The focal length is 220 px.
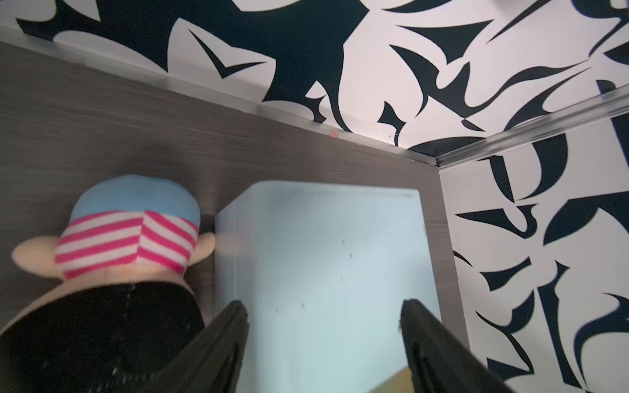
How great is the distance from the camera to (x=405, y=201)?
0.684 feet

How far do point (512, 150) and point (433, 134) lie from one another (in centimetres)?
20.3

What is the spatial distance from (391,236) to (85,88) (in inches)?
13.27

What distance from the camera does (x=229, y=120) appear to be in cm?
30.9

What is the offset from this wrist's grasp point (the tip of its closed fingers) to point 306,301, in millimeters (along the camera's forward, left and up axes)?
(36, 8, -12)

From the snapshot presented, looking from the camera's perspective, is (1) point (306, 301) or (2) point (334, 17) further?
(2) point (334, 17)

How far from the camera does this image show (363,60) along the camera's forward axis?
30.9cm

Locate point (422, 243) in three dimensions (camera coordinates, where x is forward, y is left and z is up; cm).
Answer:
(20.8, -9.8, -4.8)

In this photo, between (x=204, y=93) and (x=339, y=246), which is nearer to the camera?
(x=339, y=246)

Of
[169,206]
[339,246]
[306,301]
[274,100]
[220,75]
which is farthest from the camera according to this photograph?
[274,100]

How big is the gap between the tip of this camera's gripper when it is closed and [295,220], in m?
0.057

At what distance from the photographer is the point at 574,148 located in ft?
1.477

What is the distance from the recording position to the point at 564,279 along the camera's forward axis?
44.7cm

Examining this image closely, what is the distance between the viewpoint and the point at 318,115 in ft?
1.347

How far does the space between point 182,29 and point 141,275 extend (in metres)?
0.235

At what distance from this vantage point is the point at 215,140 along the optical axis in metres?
0.291

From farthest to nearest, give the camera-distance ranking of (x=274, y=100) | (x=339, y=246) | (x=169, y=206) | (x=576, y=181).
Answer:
1. (x=576, y=181)
2. (x=274, y=100)
3. (x=169, y=206)
4. (x=339, y=246)

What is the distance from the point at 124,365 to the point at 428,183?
606 mm

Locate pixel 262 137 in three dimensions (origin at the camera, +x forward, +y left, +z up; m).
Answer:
(0.331, 0.086, 0.074)

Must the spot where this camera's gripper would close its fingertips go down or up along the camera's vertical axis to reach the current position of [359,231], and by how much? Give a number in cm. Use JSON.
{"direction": "up", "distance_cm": 2.1}

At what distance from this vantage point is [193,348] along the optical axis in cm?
6.7

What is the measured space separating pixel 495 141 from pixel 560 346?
42.5cm

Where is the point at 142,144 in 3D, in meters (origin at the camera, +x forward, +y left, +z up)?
(0.246, 0.199, 0.047)

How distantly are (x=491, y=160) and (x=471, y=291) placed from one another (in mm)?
326

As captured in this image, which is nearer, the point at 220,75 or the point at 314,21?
the point at 314,21

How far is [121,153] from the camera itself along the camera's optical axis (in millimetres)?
233

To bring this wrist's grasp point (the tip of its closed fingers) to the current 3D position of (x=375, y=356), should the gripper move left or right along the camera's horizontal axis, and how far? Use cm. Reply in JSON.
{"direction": "right", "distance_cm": 3.9}
